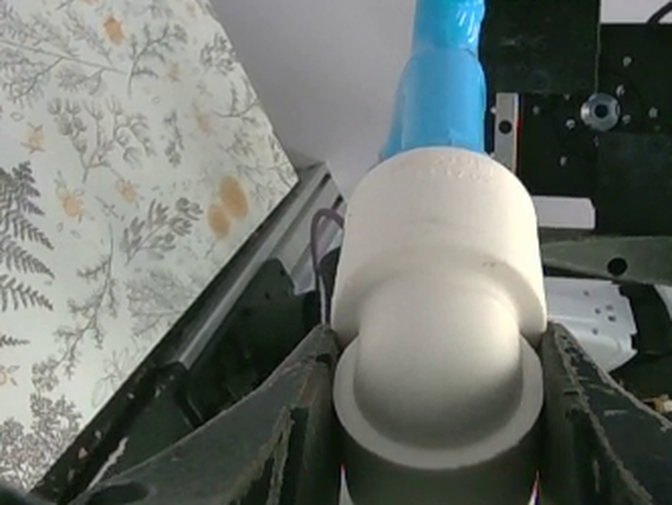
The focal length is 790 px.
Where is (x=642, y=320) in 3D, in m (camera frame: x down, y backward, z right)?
(0.056, -0.617, 0.249)

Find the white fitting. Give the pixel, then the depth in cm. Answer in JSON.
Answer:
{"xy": [438, 334], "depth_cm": 11.6}

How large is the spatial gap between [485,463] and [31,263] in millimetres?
407

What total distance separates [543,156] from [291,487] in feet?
0.901

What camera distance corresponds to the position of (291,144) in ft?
2.896

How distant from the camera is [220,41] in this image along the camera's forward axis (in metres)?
0.761

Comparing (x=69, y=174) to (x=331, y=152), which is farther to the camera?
(x=331, y=152)

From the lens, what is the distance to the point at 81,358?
485mm

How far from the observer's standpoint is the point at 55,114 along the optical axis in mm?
528

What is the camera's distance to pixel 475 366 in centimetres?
11.4

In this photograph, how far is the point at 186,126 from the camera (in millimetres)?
664

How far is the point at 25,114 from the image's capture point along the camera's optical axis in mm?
504

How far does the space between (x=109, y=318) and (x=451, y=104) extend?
15.19 inches

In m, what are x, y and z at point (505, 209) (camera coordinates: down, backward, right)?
(-0.008, -0.137, 0.030)

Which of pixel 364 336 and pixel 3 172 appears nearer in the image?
pixel 364 336

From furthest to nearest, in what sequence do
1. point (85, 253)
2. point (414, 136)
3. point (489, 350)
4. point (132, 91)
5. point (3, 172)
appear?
point (132, 91) > point (85, 253) > point (3, 172) > point (414, 136) > point (489, 350)

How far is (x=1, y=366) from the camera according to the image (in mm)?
434

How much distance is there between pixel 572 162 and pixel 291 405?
0.257m
